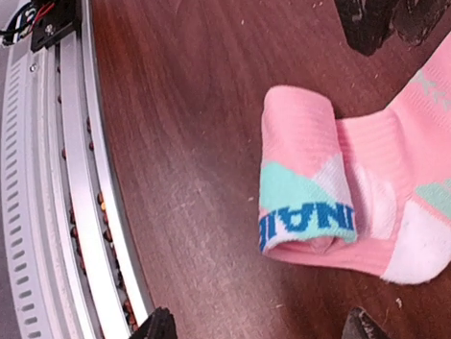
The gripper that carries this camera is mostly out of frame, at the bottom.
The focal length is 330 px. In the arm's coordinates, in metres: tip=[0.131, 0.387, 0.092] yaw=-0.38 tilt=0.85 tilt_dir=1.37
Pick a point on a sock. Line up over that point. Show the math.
Sock: at (380, 194)
Going straight down, the gripper lands at: (288, 308)
Offset right in the picture ≈ 0.054 m
Offset up in the picture ≈ 0.057 m
Picture right, in the arm's axes = (cos(yaw), sin(yaw)) = (cos(-0.38), sin(-0.38)) = (0.929, -0.371)
Picture up, in the arm's axes = (-sin(yaw), cos(yaw)) = (0.371, 0.929)
Move = offset right · picture right + offset up · picture up = 0.054 · (0.929, -0.371) + 0.057 · (0.371, 0.929) = (0.071, 0.033) m
Target = tip + move = (0.131, 0.387) + (0.071, 0.033) = (0.202, 0.420) m
Length of the move = √(0.071² + 0.033²) = 0.078 m
Lined up to begin with (within 0.02 m)? 0.078 ≥ 0.02, so no
